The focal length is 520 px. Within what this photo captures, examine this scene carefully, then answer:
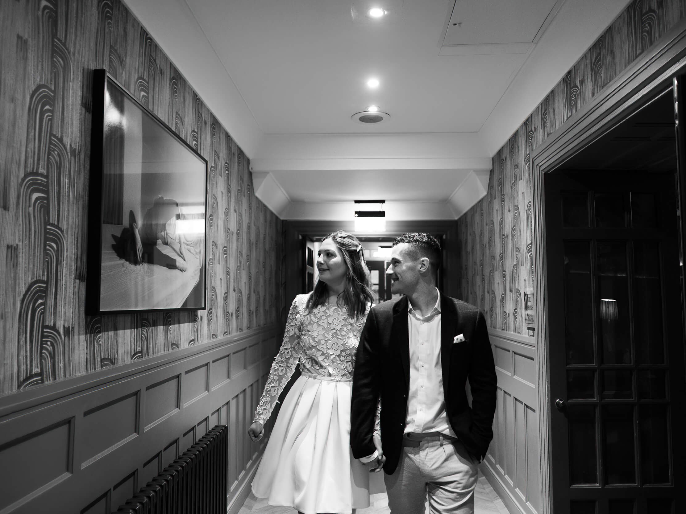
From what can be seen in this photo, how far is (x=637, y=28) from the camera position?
1.85m

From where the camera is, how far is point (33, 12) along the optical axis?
1.34 m

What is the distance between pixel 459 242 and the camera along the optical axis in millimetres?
5660

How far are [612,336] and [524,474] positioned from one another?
112 cm

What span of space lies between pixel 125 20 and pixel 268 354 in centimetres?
331

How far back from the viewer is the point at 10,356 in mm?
1256

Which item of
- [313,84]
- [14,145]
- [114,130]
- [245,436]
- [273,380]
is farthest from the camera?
[245,436]

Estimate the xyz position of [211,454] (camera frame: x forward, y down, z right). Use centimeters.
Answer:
(249, 94, -62)

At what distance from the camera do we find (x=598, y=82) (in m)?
2.15

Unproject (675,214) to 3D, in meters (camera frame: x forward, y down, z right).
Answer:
(2.68, -0.22, 1.72)

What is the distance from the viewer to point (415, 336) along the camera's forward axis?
2.09 metres

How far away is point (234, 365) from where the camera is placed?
3.44m

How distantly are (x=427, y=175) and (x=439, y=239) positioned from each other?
1.78m

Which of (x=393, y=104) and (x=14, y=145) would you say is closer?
(x=14, y=145)

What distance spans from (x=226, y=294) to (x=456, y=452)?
1785 millimetres

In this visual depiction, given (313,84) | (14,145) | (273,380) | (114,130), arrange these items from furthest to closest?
(313,84) > (273,380) > (114,130) > (14,145)

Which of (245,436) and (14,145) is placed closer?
(14,145)

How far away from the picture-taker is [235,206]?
350cm

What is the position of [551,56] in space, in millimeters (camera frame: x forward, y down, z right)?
(2483, -954, 993)

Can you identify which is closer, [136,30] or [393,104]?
[136,30]

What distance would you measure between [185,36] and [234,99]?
810 millimetres

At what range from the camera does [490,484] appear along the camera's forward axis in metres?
4.09

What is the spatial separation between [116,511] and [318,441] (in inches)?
32.6
